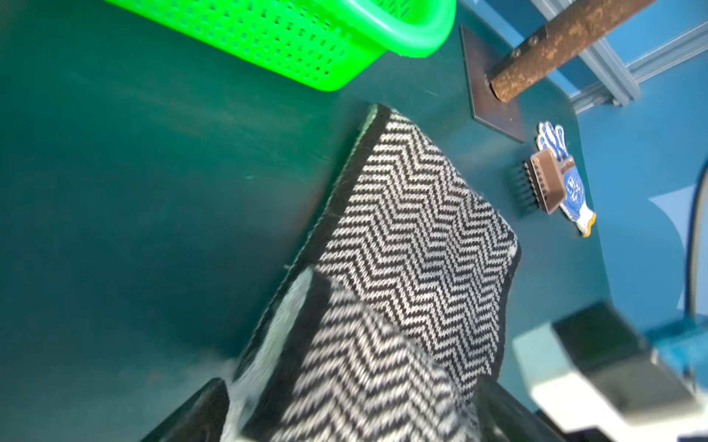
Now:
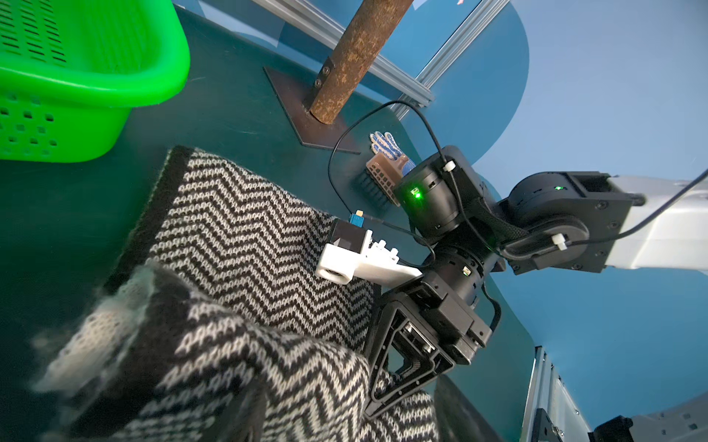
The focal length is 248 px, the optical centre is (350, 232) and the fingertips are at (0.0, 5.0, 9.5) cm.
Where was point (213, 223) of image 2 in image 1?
[391, 186]
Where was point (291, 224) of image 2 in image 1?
[448, 203]
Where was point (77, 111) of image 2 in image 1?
[361, 50]
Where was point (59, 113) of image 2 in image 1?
[350, 50]
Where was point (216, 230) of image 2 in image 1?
[392, 193]
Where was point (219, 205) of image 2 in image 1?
[399, 170]
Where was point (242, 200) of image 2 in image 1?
[417, 169]
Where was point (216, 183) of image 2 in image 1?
[401, 148]
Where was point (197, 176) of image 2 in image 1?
[389, 139]
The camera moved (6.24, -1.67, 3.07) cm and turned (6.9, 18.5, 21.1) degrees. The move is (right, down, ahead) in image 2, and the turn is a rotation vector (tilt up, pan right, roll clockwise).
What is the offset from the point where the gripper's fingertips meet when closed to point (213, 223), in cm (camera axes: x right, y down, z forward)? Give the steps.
Same point in image 1: (391, 186)
Lens distortion: small
Corrected for the turn = (391, 186) rotated by (-6.9, -18.5, -21.1) degrees = (298, 219)
Disparity in x = 298 - 213 = 85 px
Pixels from centre = 298 - 350 = -52 px
Depth = (focal length × move right - pixels from centre × move ahead) / disparity = (248 × 6.24 - (-52) × 3.07) / 85 = (1547.52 - (-159.64)) / 85 = 1707.16 / 85 = 20.1 cm
Right of the camera = (x - centre x) × depth / focal length = (213 - 350) × 20.1 / 248 = -11.1 cm
Down from the camera = (y - centre y) × depth / focal length = (223 - 232) × 20.1 / 248 = -0.7 cm
From the fingertips = (right, down, depth) - fingertips = (-11.1, -0.7, 20.1) - (0.0, 5.0, 9.5) = (-11.1, -5.7, 10.6) cm
Would the fingertips close on that exact spot? no
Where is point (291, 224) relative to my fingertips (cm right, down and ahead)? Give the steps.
Same point in image 1: (448, 203)
Lens distortion: small
Corrected for the turn = (448, 203) rotated by (-6.9, -18.5, -21.1) degrees = (354, 217)
Disparity in x = 354 - 291 = 63 px
Pixels from centre = 354 - 350 = 4 px
Depth = (focal length × move right - pixels from centre × move ahead) / disparity = (248 × 6.24 - 4 × 3.07) / 63 = (1547.52 - 12.28) / 63 = 1535.24 / 63 = 24.4 cm
Right of the camera = (x - centre x) × depth / focal length = (291 - 350) × 24.4 / 248 = -5.8 cm
Down from the camera = (y - centre y) × depth / focal length = (224 - 232) × 24.4 / 248 = -0.8 cm
From the fingertips = (right, down, depth) - fingertips = (-5.8, -0.8, 24.4) - (0.0, 5.0, 9.5) = (-5.8, -5.8, 14.9) cm
Would the fingertips close on that exact spot? no
